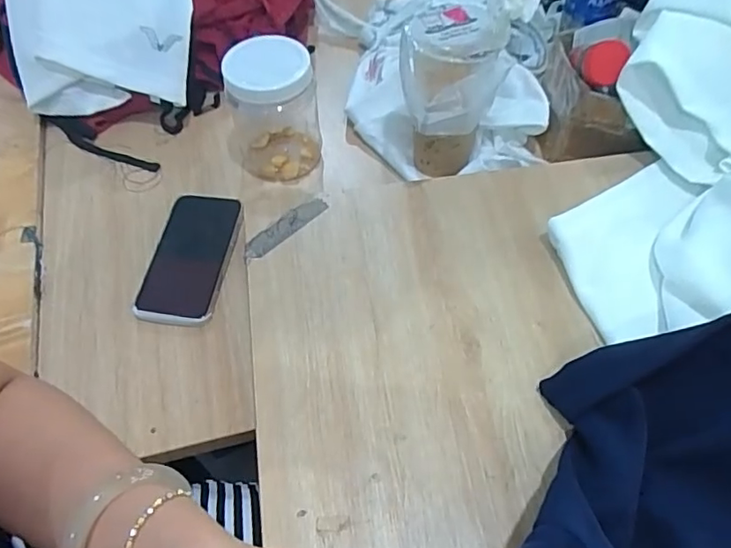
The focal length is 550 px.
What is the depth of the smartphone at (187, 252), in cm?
57.5
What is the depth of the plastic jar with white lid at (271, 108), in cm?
61.1
